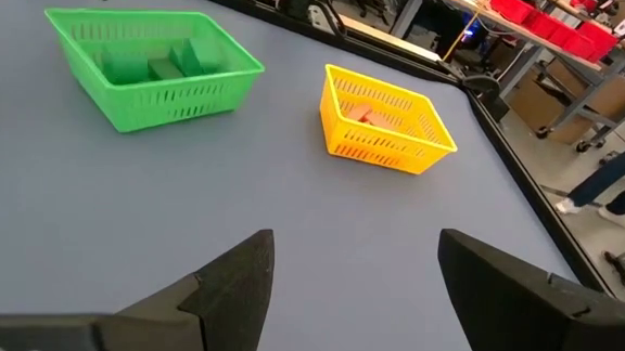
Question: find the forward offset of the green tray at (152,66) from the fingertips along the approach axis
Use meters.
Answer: 0.278 m

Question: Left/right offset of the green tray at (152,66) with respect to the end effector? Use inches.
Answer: left 7.2 in

